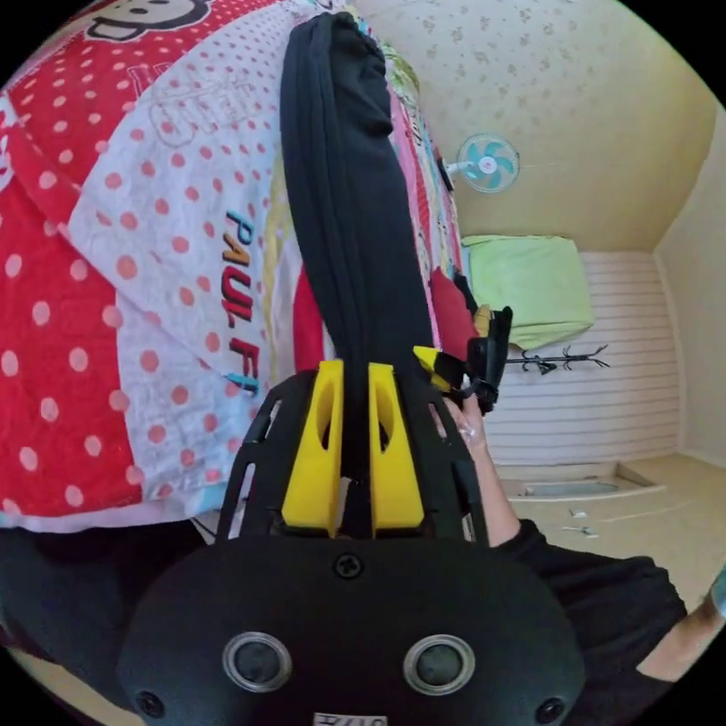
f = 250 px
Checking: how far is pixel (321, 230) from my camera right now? Around 6.2in.
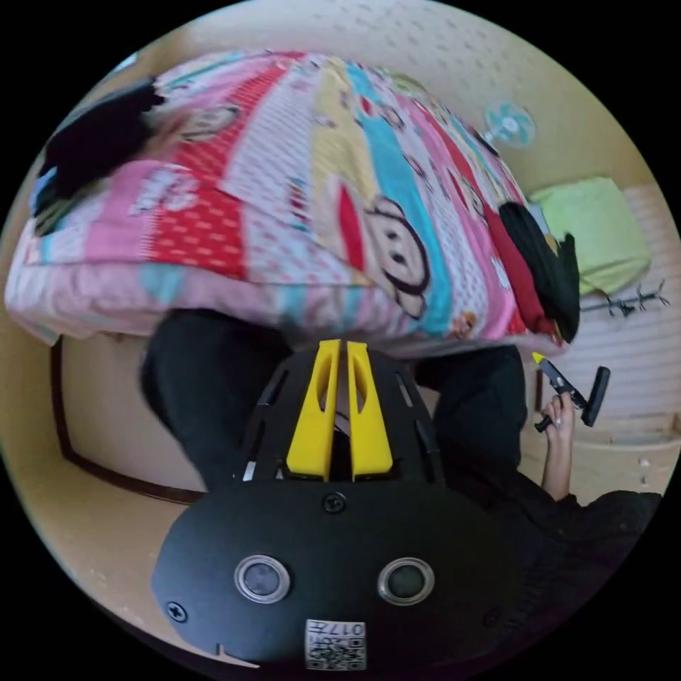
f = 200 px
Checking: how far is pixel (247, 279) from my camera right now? Around 4.7in.
